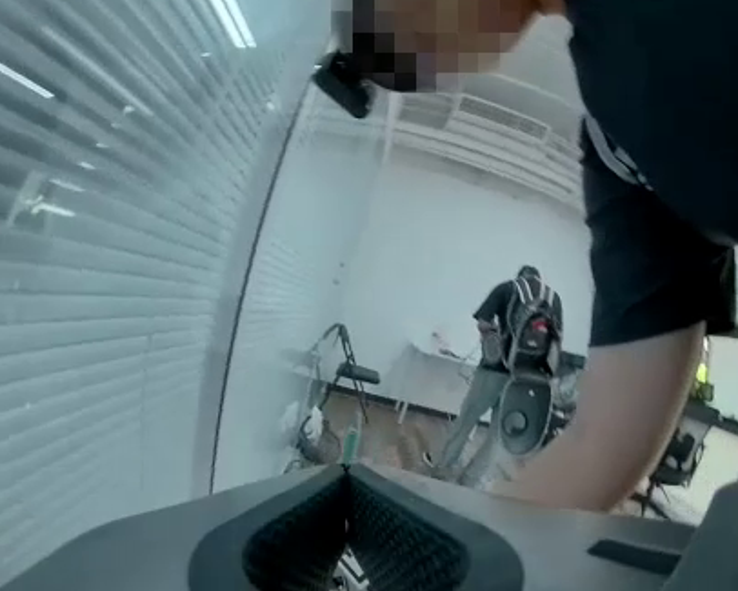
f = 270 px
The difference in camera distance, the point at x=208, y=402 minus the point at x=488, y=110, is -163 cm.
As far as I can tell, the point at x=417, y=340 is 257 cm from the camera.
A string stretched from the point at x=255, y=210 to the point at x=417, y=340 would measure 231 cm.
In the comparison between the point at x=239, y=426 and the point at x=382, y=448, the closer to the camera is the point at x=239, y=426.
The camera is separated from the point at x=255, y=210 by 44 cm.
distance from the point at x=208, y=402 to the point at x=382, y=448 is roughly 175 cm
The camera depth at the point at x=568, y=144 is 228 cm.
